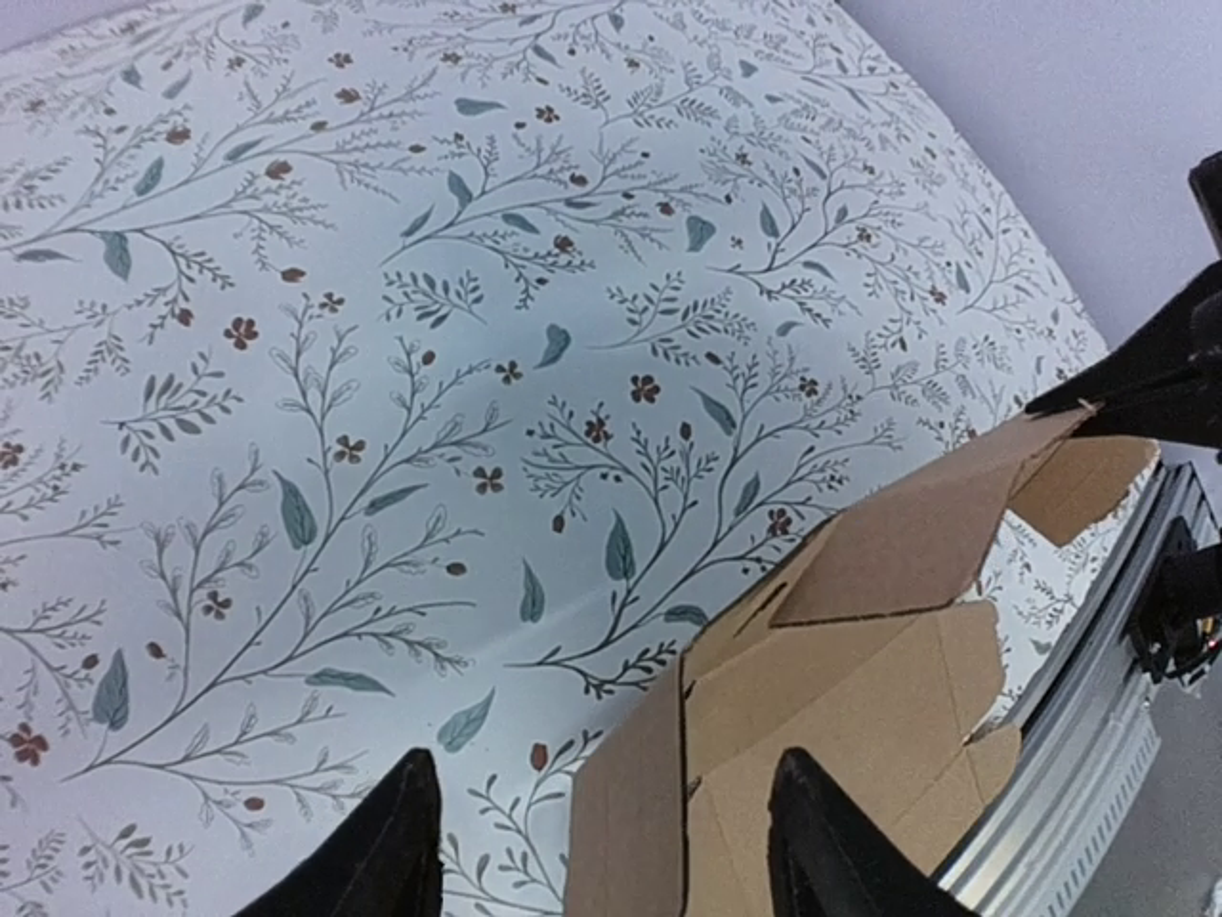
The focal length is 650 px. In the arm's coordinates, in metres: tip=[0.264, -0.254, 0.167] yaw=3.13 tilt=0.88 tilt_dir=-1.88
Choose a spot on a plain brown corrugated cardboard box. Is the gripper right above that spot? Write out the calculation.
Plain brown corrugated cardboard box: at (850, 658)
Spot straight below the gripper: (468, 736)
Offset right in the picture ≈ 0.173 m
Offset up in the picture ≈ 0.032 m
Picture right, in the arm's axes = (cos(yaw), sin(yaw)) = (cos(3.13), sin(3.13)) = (-1.000, 0.012)
Picture up, in the arm's axes = (-sin(yaw), cos(yaw)) = (-0.012, -1.000)
Move = offset right × picture right + offset up × picture up = 0.173 × (-1.000, 0.012) + 0.032 × (-0.012, -1.000) = (-0.173, -0.030) m
Goal = tip + move = (0.264, -0.254) + (-0.173, -0.030) = (0.091, -0.284) m
Length of the move = √((-0.173)² + (-0.030)²) = 0.176 m
Lined up (within 0.02 m)? 0.176 ≥ 0.02, so no
